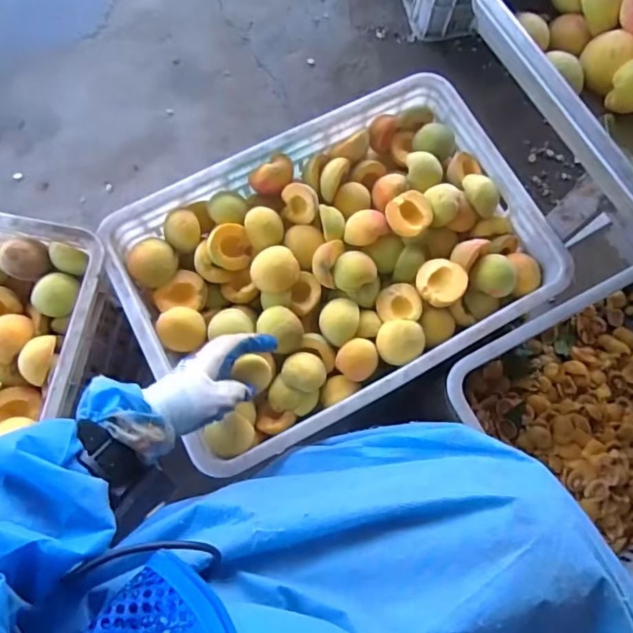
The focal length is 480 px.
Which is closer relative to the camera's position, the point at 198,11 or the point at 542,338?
the point at 542,338

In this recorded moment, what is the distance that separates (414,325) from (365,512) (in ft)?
0.968

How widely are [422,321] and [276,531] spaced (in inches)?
14.25

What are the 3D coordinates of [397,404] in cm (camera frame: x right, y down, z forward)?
(13.0, 14.1, 77.3)

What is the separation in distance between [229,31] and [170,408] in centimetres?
94.5

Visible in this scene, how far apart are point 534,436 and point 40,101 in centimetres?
110.4

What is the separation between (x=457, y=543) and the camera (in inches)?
13.00

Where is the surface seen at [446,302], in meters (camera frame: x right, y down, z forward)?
(0.164, -0.018, 0.608)

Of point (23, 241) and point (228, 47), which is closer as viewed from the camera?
point (23, 241)

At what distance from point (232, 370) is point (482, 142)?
46.2 cm

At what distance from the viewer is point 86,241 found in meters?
0.605

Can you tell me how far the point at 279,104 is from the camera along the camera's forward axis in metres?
0.995

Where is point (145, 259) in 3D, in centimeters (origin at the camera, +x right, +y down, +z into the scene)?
(-21.8, -7.3, 61.4)

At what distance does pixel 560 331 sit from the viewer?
2.757 ft

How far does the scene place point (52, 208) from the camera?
913mm

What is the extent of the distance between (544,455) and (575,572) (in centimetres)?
38.8

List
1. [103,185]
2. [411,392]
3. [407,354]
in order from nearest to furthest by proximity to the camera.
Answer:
1. [407,354]
2. [411,392]
3. [103,185]

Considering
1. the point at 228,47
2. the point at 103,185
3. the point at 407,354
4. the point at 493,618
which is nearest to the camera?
the point at 493,618

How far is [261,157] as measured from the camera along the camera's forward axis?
65.2cm

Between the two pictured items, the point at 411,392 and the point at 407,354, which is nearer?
the point at 407,354

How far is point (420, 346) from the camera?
0.599 m

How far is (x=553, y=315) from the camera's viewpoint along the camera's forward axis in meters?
0.627

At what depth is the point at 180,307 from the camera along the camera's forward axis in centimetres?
61.7
